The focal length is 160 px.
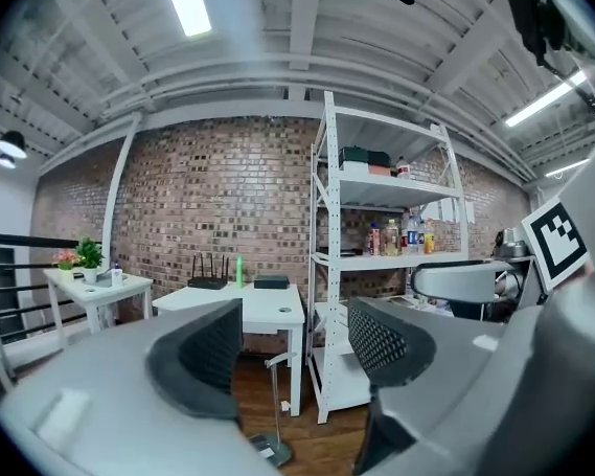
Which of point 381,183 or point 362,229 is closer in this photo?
point 381,183

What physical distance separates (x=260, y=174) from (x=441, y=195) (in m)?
1.40

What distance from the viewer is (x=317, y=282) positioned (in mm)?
1333

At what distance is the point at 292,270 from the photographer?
1.32 metres

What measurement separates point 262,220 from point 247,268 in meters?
0.43

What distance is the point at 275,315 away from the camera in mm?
722

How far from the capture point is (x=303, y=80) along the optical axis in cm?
104.9

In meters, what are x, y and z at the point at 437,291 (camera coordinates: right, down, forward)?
(0.123, 0.050, 0.110)

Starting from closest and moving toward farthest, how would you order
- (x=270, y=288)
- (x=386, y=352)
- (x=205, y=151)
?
(x=386, y=352), (x=270, y=288), (x=205, y=151)

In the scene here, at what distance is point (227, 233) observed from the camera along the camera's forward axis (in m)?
1.28

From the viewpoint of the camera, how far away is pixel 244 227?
1.30 meters

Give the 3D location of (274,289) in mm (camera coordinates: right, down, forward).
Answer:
(-169, 379, 1140)

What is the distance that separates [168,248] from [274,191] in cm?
110.9

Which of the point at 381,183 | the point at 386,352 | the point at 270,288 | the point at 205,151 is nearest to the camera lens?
the point at 386,352

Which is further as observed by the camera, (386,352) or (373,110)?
(373,110)

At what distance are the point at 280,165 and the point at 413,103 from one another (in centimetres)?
152.9

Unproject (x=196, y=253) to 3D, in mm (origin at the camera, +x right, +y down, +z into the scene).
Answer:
(-884, 148, 1253)

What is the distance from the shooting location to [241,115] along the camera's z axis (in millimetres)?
1303

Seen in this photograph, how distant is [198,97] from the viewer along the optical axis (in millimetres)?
1261

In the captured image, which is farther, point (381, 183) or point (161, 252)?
point (161, 252)

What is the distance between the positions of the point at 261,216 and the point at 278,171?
0.44m

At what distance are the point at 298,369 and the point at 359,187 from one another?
104.9cm

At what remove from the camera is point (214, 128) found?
1.29 m
